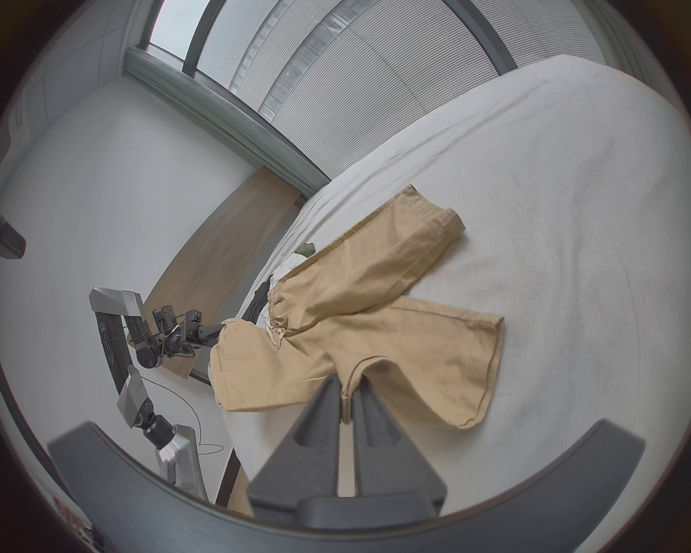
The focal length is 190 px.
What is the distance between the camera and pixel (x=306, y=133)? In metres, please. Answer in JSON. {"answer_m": 1.106}
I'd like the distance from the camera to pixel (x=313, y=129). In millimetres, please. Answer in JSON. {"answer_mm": 1071}
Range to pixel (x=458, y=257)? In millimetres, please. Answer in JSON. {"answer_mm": 204}
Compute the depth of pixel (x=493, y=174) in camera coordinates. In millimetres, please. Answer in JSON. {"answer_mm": 222}
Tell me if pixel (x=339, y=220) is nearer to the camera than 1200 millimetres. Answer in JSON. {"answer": true}
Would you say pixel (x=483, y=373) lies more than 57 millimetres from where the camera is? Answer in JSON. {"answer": true}
